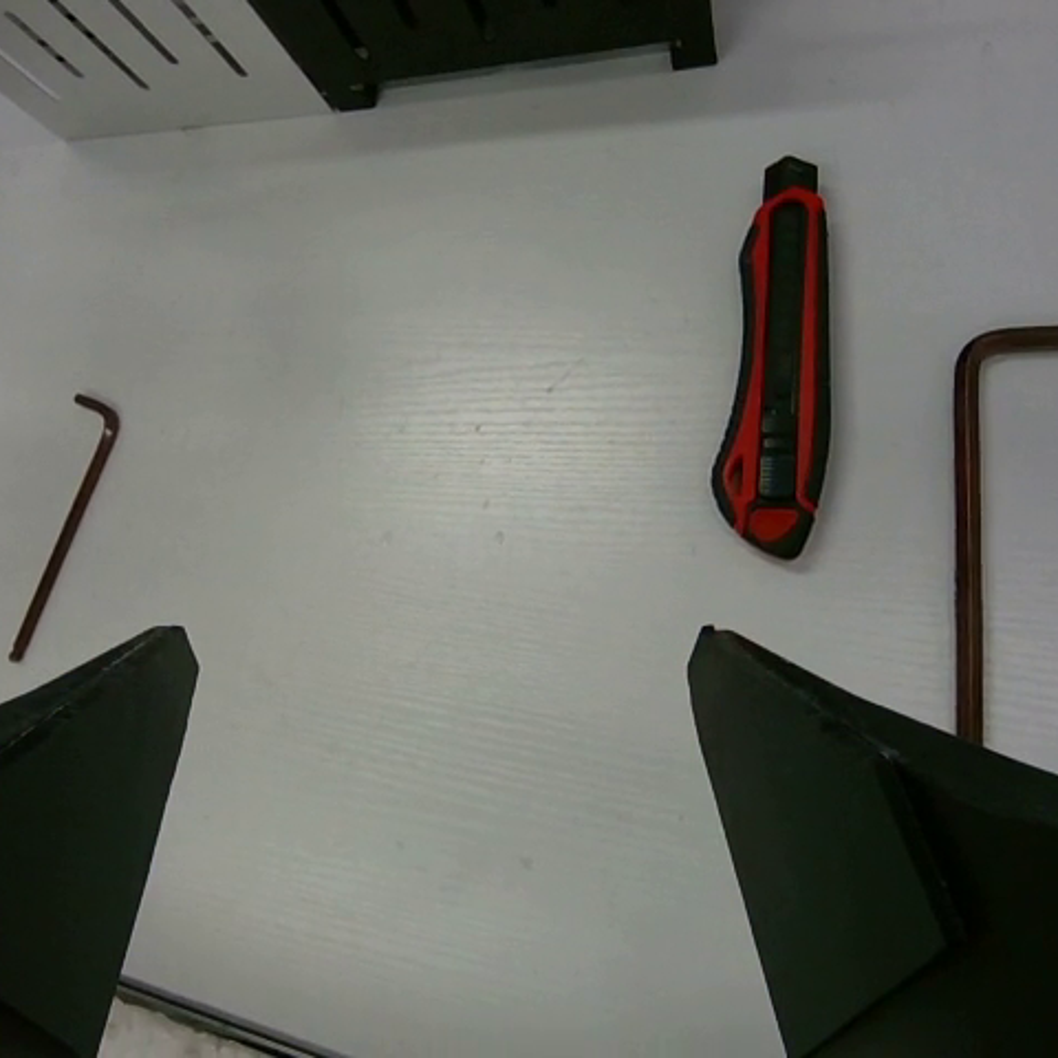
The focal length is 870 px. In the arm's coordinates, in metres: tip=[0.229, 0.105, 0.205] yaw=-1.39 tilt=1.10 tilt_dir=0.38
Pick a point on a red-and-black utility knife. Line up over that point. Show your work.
Red-and-black utility knife: pixel (768, 472)
Where the gripper would land: (633, 679)
Error right in the picture ≈ 0.055 m
Error up in the picture ≈ 0.073 m
Picture right, in the arm's axes = (cos(yaw), sin(yaw)) = (cos(-1.39), sin(-1.39)) = (0.180, -0.984)
Picture up, in the arm's axes = (-sin(yaw), cos(yaw)) = (0.984, 0.180)
Move = error right × picture right + error up × picture up = 0.055 × (0.180, -0.984) + 0.073 × (0.984, 0.180) = (0.082, -0.041) m
New position = tip + move = (0.229, 0.105) + (0.082, -0.041) = (0.311, 0.064) m
Length of the move = √(0.082² + (-0.041)²) = 0.092 m
Lined up already (within 0.02 m)? 0.092 ≥ 0.02, so no
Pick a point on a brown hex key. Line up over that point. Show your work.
Brown hex key: pixel (1023, 340)
Where the gripper would land: (633, 679)
Error right in the picture ≈ 0.144 m
Error up in the picture ≈ 0.117 m
Picture right, in the arm's axes = (cos(yaw), sin(yaw)) = (cos(-1.39), sin(-1.39)) = (0.180, -0.984)
Picture up, in the arm's axes = (-sin(yaw), cos(yaw)) = (0.984, 0.180)
Move = error right × picture right + error up × picture up = 0.144 × (0.180, -0.984) + 0.117 × (0.984, 0.180) = (0.141, -0.121) m
New position = tip + move = (0.229, 0.105) + (0.141, -0.121) = (0.370, -0.016) m
Length of the move = √(0.141² + (-0.121)²) = 0.186 m
Lined up already (within 0.02 m)? 0.186 ≥ 0.02, so no
